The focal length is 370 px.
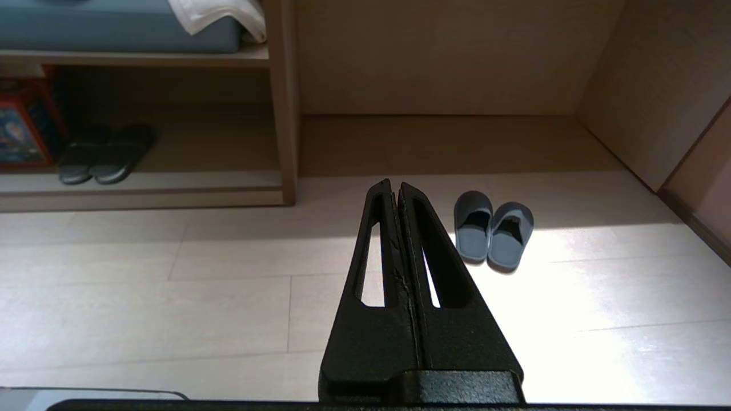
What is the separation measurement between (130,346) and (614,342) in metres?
1.03

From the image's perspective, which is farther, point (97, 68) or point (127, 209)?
point (97, 68)

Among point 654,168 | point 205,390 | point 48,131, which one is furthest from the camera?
point 654,168

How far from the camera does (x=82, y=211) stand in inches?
39.60

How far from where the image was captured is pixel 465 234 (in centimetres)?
101.3

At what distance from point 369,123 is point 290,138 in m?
0.56

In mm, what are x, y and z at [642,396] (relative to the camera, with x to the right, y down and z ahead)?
(541, 377, 713)

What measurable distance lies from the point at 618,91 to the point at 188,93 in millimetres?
1564

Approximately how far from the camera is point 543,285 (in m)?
0.92

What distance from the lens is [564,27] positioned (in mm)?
1333

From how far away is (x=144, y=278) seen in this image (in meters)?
0.86

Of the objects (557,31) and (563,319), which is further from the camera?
(557,31)

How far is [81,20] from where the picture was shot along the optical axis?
0.73 metres

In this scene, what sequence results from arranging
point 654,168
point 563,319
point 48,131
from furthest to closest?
point 654,168
point 48,131
point 563,319

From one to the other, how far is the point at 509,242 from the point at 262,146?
2.574ft

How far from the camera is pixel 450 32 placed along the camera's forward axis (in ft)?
4.28

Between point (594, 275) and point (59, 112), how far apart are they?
1.55 metres

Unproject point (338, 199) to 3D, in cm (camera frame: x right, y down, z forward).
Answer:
(-8.5, -1.7, 111.1)

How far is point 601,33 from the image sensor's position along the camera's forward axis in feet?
4.45

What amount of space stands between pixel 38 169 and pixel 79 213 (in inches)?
6.58

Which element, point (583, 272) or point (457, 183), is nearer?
point (583, 272)

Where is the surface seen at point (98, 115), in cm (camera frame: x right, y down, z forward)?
(-90.6, -30.1, 123.0)

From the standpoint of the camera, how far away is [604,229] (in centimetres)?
107.7
